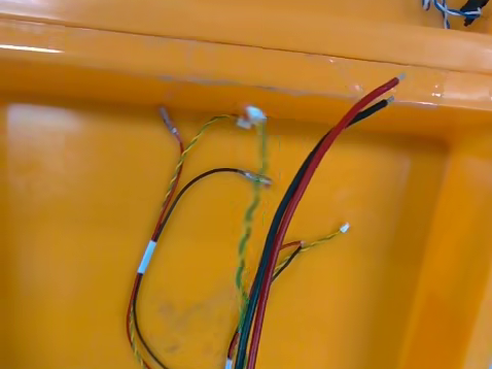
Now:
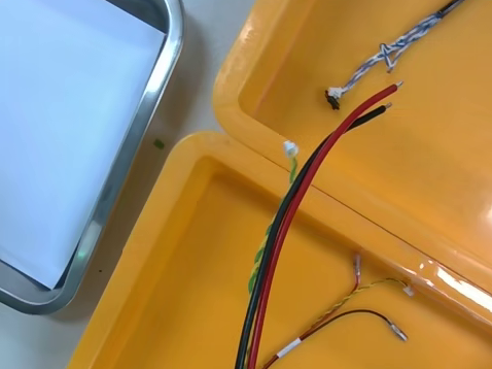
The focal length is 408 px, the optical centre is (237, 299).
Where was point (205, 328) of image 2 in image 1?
[48, 278]
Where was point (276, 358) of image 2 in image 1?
[140, 276]
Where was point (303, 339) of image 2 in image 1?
[157, 239]
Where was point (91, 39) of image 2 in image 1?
out of view
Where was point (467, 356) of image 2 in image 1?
[354, 169]
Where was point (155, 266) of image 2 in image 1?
out of view
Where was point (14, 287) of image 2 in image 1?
out of view
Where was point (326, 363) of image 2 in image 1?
[199, 254]
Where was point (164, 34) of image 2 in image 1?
out of view
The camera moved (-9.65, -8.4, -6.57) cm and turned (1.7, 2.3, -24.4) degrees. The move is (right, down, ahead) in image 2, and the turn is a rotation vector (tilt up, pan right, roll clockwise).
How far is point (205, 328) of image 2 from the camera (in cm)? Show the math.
Match in image 1: (48, 278)
Lens distortion: small
Without the rotation = (48, 278) rotated by (-1.7, -2.3, 24.4) degrees = (53, 209)
Parallax in x = 53 − 205 = -152 px
Pixels from centre = 53 − 237 = -184 px
Depth = (focal length × move right − pixels from centre × move ahead) / parallax = (408 × (-9.65) − (-184) × (-6.57)) / (-152) = (-3937.2 − 1208.88) / (-152) = -5146.08 / (-152) = 33.9 cm
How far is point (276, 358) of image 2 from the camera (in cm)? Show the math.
Match in image 1: (140, 276)
Lens distortion: small
Without the rotation = (140, 276) rotated by (-1.7, -2.3, 24.4) degrees = (139, 246)
Parallax in x = 139 − 276 = -137 px
Pixels from centre = 139 − 237 = -98 px
Depth = (focal length × move right − pixels from centre × move ahead) / parallax = (408 × (-9.65) − (-98) × (-6.57)) / (-137) = (-3937.2 − 643.86) / (-137) = -4581.06 / (-137) = 33.4 cm
